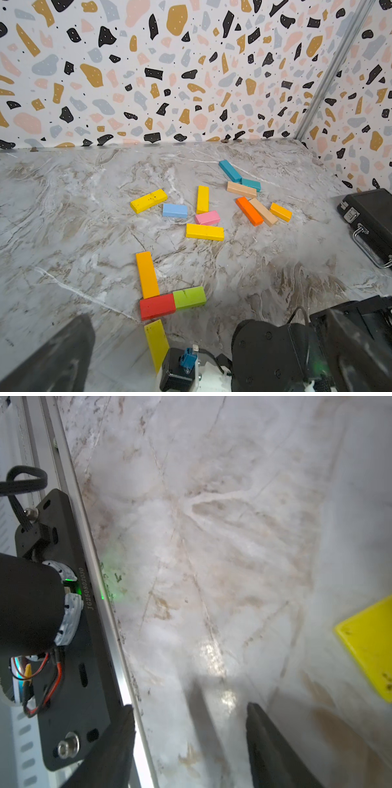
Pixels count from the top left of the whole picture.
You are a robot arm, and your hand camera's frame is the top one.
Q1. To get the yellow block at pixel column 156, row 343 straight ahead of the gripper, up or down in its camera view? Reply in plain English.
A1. Should be down.

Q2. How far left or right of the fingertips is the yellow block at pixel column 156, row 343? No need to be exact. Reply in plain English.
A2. Maybe 8 cm to the left.

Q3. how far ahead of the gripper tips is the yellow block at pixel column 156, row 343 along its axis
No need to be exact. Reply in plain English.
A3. 17 cm from the fingertips.

